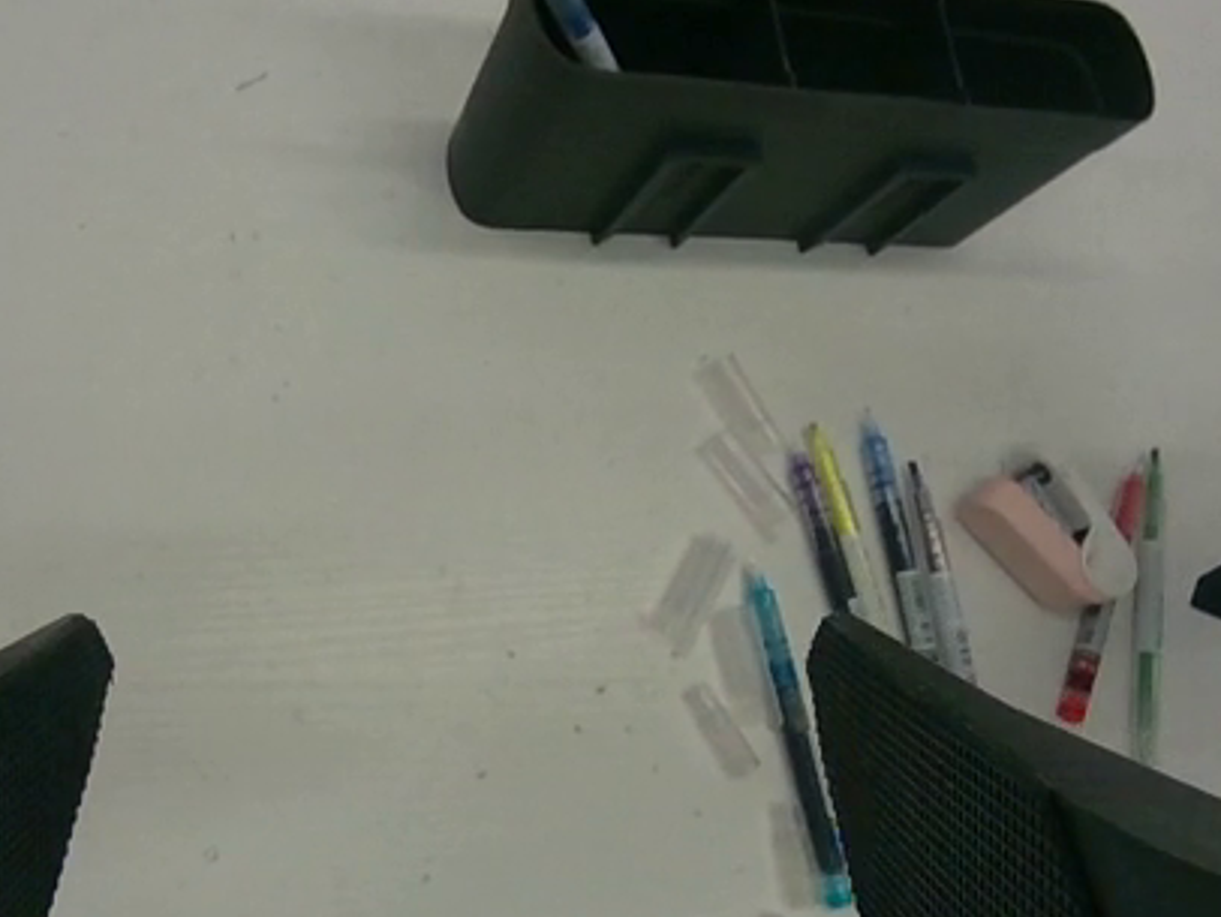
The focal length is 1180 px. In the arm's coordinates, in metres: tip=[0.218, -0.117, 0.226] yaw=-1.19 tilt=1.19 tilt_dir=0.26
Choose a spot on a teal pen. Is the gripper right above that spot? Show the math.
Teal pen: pixel (1147, 596)
Going straight down, the gripper lands at: (252, 814)
Gap right in the image ≈ 0.353 m
Gap up in the image ≈ 0.093 m
Image right, in the arm's axes = (cos(yaw), sin(yaw)) = (cos(-1.19), sin(-1.19)) = (0.372, -0.928)
Image up, in the arm's axes = (-sin(yaw), cos(yaw)) = (0.928, 0.372)
Move = gap right × image right + gap up × image up = 0.353 × (0.372, -0.928) + 0.093 × (0.928, 0.372) = (0.218, -0.293) m
New position = tip + move = (0.218, -0.117) + (0.218, -0.293) = (0.436, -0.410) m
Distance to move = √(0.218² + (-0.293)²) = 0.365 m
Lined up (within 0.02 m)? 0.365 ≥ 0.02, so no
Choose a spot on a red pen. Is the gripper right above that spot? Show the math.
Red pen: pixel (1096, 626)
Going straight down, the gripper lands at: (252, 814)
Gap right in the image ≈ 0.321 m
Gap up in the image ≈ 0.078 m
Image right, in the arm's axes = (cos(yaw), sin(yaw)) = (cos(-1.19), sin(-1.19)) = (0.372, -0.928)
Image up, in the arm's axes = (-sin(yaw), cos(yaw)) = (0.928, 0.372)
Move = gap right × image right + gap up × image up = 0.321 × (0.372, -0.928) + 0.078 × (0.928, 0.372) = (0.192, -0.269) m
New position = tip + move = (0.218, -0.117) + (0.192, -0.269) = (0.410, -0.386) m
Distance to move = √(0.192² + (-0.269)²) = 0.330 m
Lined up (within 0.02 m)? 0.330 ≥ 0.02, so no
